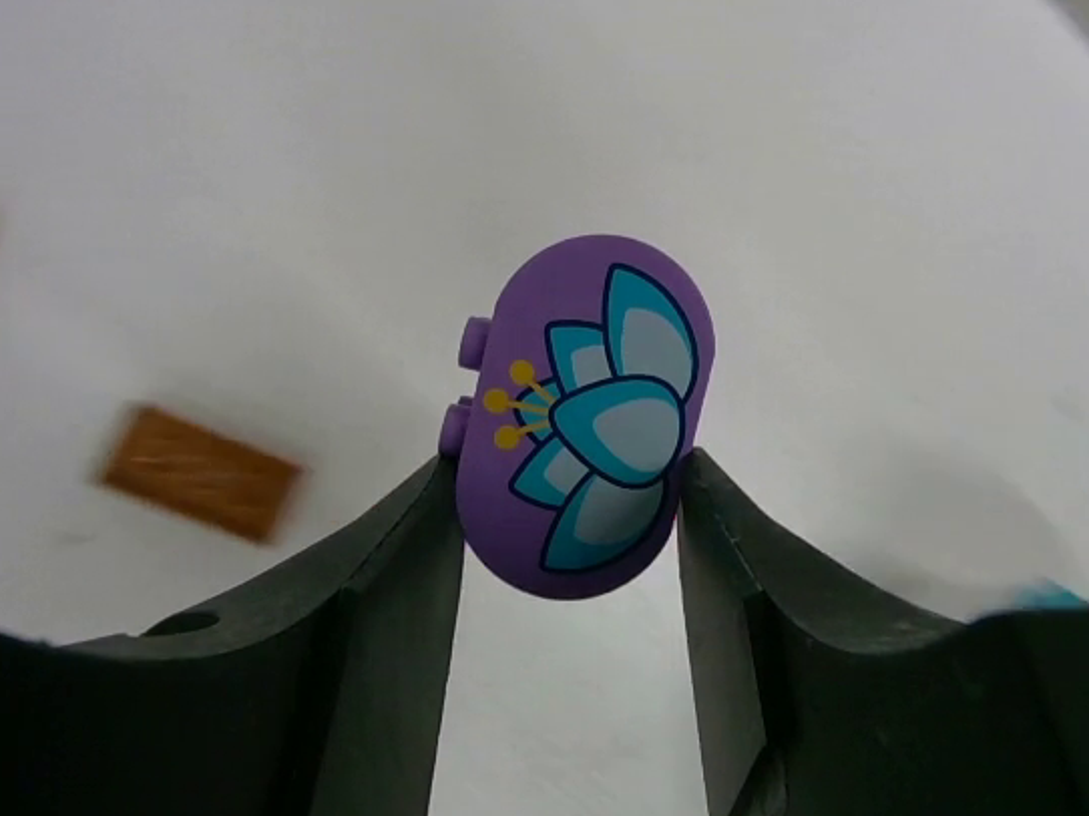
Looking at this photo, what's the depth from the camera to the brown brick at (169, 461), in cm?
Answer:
27.6 centimetres
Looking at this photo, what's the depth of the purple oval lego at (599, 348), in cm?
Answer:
13.1 centimetres
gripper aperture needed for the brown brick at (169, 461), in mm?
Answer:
29 millimetres
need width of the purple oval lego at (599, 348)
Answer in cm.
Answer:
3.7 centimetres
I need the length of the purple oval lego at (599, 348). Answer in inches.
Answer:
2.4 inches
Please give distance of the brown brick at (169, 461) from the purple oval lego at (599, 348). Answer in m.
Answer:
0.212 metres
